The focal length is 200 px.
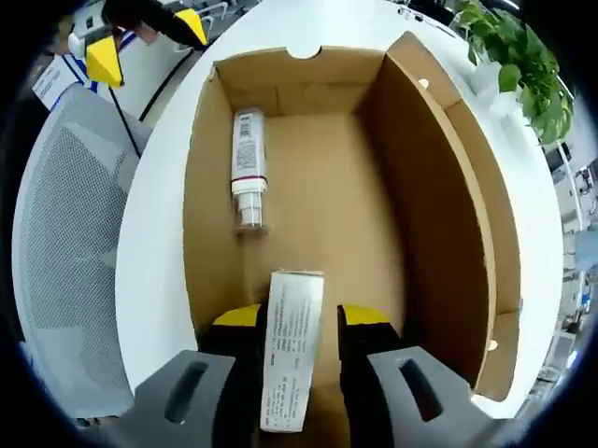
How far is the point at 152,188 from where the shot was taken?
17.3 centimetres

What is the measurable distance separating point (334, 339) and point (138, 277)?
0.665 ft

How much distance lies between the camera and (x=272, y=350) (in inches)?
3.25

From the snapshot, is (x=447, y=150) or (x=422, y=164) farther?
(x=422, y=164)

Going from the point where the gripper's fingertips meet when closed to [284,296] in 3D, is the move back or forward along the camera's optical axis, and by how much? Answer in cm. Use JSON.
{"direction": "back", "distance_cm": 3.6}

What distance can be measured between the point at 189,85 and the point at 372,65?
0.263 meters

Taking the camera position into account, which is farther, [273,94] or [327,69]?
[273,94]

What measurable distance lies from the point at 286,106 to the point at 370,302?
202 millimetres

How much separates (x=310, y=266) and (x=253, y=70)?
171 mm

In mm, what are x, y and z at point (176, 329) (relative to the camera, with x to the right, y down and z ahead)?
(-118, 104, 140)

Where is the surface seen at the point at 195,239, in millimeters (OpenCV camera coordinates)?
(-51, 9, 88)

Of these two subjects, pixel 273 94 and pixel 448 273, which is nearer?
pixel 448 273

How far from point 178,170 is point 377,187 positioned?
0.204 m

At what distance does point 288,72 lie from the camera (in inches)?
5.29

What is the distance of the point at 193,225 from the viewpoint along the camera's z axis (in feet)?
0.287

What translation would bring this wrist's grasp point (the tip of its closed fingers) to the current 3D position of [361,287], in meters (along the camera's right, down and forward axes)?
(0.040, 0.001, 0.024)

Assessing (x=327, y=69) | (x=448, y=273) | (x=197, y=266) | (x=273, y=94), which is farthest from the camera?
(x=273, y=94)

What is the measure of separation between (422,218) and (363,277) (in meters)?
0.069

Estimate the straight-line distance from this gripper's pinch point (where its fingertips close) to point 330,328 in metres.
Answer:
0.039

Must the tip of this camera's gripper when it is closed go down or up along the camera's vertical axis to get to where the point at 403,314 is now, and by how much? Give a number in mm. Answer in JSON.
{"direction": "down", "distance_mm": 30}

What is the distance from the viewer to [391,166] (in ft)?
0.553

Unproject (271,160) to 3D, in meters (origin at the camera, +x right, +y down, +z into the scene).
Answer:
(-0.027, -0.057, 0.178)

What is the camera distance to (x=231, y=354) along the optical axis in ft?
0.197

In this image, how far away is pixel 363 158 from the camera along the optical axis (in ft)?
0.594

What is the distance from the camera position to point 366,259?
0.158m

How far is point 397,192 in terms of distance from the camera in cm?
16.5

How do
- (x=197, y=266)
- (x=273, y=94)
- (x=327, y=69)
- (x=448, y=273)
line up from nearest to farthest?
(x=197, y=266)
(x=448, y=273)
(x=327, y=69)
(x=273, y=94)
